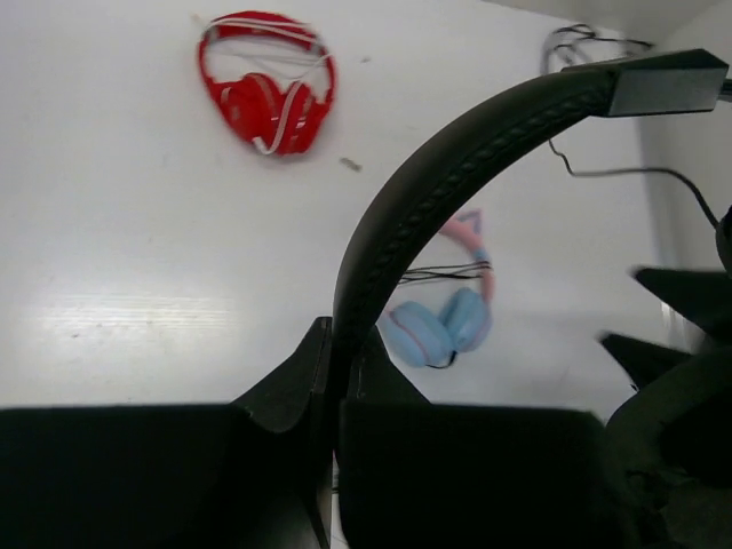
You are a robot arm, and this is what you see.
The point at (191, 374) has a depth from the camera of 0.523 meters.
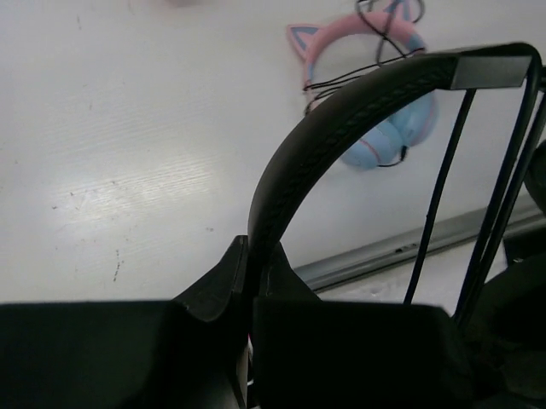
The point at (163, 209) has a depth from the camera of 0.428 meters.
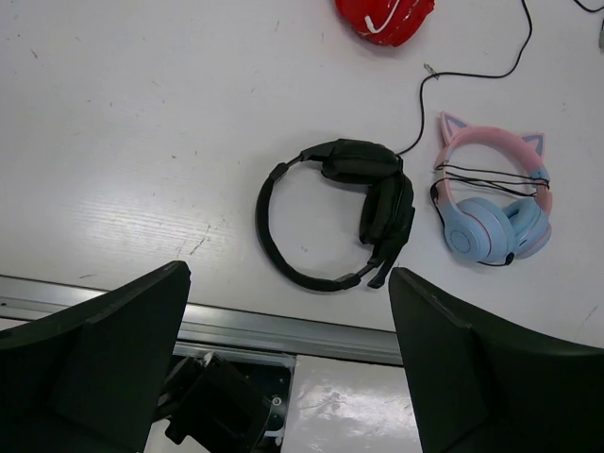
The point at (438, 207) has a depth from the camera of 0.505 meters.
